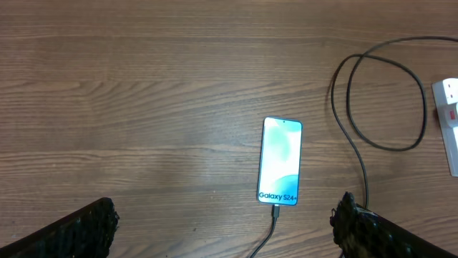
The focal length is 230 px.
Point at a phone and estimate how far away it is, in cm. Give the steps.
Pixel: (282, 131)
Edges: (277, 203), (284, 118)
Span in the image = sqrt((284 - 277)^2 + (203 - 118)^2) = 85 px
True span: about 15.8 cm
Distance = focal length * true span / span in the image = 230 * 15.8 / 85 = 42.8 cm
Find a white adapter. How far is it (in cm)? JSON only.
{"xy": [446, 87], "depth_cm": 48.7}
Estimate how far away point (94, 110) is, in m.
0.409
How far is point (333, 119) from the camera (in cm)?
46.9
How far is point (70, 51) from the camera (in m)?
0.420
